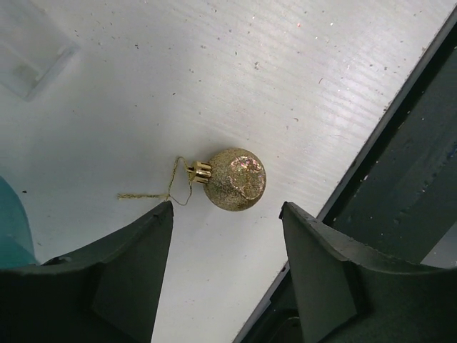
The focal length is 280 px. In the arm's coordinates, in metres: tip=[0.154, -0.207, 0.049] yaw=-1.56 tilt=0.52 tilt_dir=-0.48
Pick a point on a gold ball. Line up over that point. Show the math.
Gold ball: at (235, 186)
Spot straight below the gripper: (222, 199)
Error right in the image ≈ 0.008 m
Error up in the image ≈ 0.008 m
Image right, in the arm's axes = (cos(yaw), sin(yaw)) = (cos(-1.56), sin(-1.56)) = (0.011, -1.000)
Image up, in the arm's axes = (-sin(yaw), cos(yaw)) = (1.000, 0.011)
Move = error right × image right + error up × image up = 0.008 × (0.011, -1.000) + 0.008 × (1.000, 0.011) = (0.008, -0.008) m
New position = tip + move = (0.154, -0.207) + (0.008, -0.008) = (0.162, -0.215) m
Distance to move = √(0.008² + (-0.008)²) = 0.011 m
Already lined up (within 0.02 m)? 0.011 < 0.02, so yes
